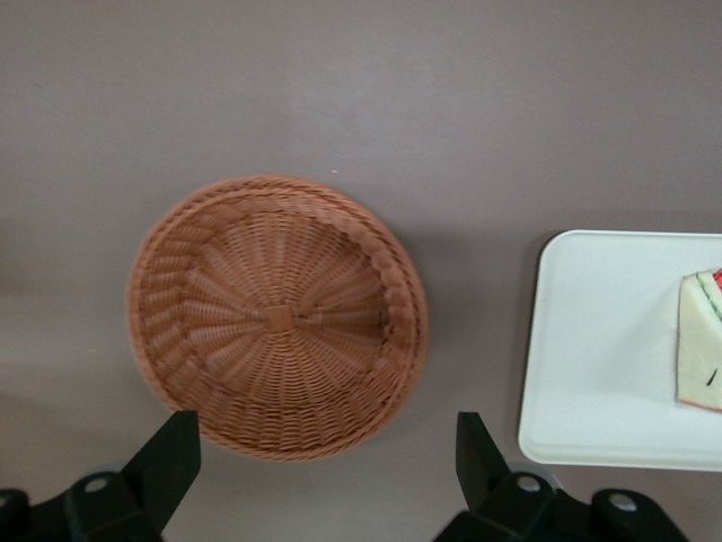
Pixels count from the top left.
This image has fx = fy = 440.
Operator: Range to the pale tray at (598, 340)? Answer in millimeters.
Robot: The pale tray at (598, 340) sits about 464 mm away.
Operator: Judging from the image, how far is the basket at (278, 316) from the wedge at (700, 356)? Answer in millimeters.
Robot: Roughly 427 mm in a straight line.
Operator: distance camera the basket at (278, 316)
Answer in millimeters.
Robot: Maybe 456 mm.
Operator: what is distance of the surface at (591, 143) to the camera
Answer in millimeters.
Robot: I'd estimate 418 mm.
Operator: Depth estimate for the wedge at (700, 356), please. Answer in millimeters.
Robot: Its depth is about 433 mm.
